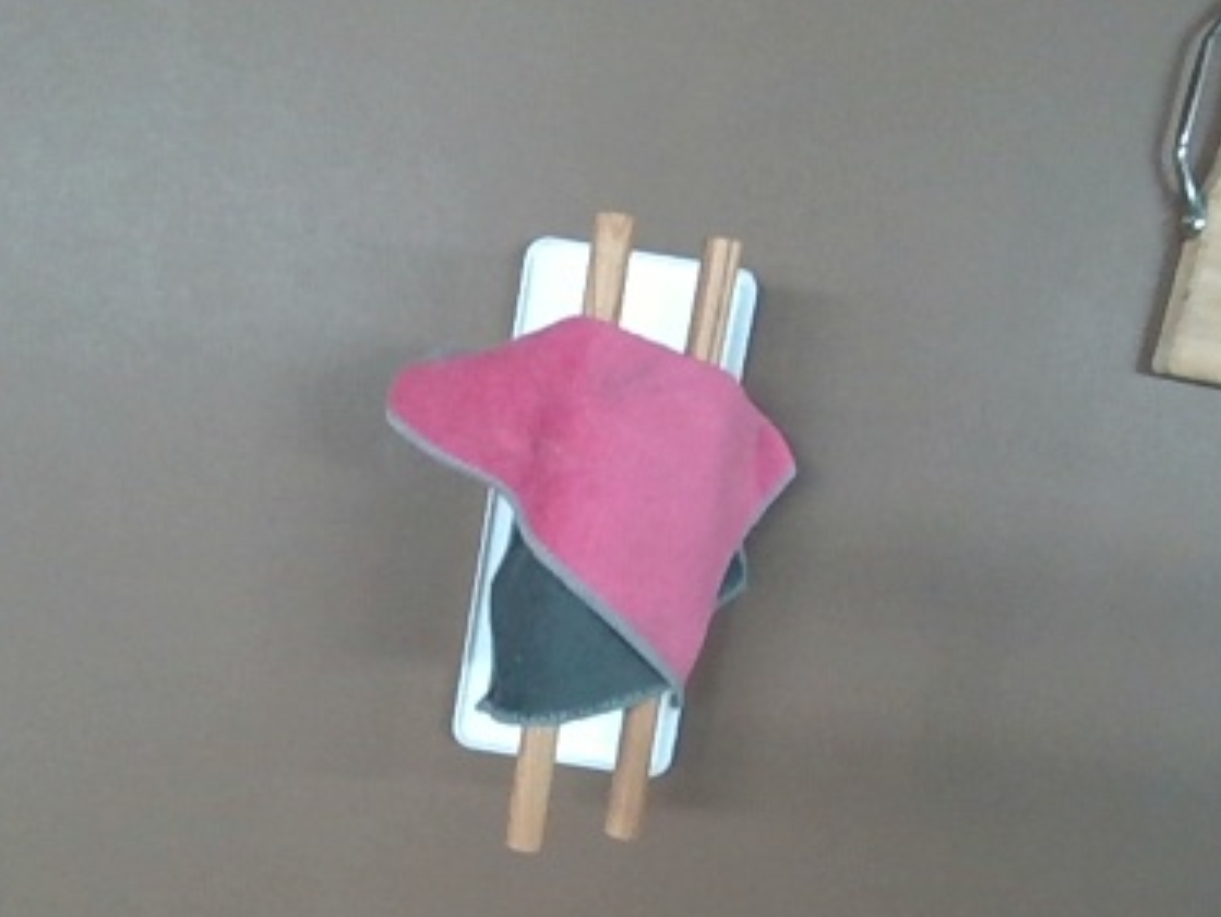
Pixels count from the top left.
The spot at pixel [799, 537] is 0.0 cm above the table.
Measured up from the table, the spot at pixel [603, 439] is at 13.3 cm.
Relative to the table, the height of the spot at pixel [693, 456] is 11.9 cm.
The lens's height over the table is 59.6 cm.
